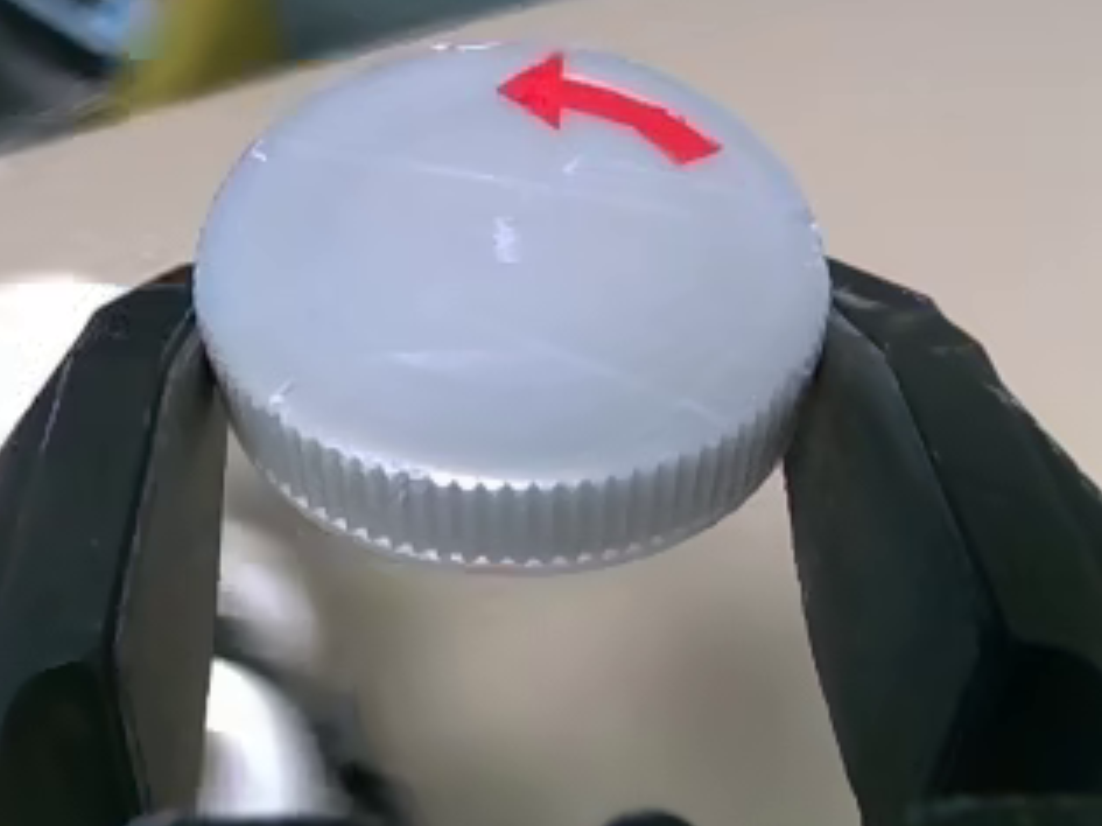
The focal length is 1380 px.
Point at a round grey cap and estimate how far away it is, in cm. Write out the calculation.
Location: (512, 299)
Opposite edges: (197, 308), (830, 308)
Apparent size = 830 - 197 = 633 px
True size ~ 5.1 cm
Distance = focal length * true size / apparent size = 1380 * 5.1 / 633 = 11.1 cm
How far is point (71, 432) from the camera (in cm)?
9.8
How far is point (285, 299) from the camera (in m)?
0.11
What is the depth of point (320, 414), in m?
0.10
